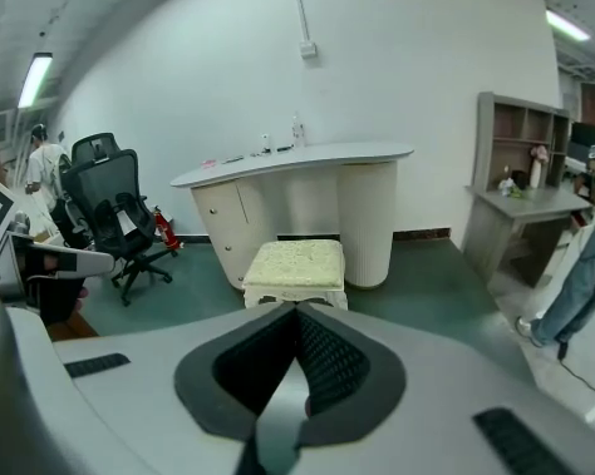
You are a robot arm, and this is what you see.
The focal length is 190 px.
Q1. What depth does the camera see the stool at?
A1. 26.4 inches

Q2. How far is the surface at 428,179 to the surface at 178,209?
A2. 77.7 inches

